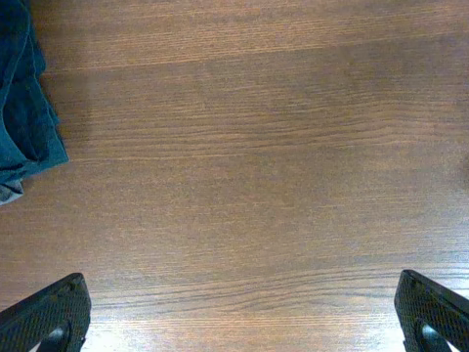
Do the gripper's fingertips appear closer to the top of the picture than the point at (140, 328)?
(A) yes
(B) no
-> (A)
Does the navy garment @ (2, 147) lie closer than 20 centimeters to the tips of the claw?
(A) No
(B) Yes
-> (A)
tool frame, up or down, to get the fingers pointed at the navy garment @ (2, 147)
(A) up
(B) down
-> (B)
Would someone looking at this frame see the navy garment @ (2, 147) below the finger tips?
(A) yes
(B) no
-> (B)
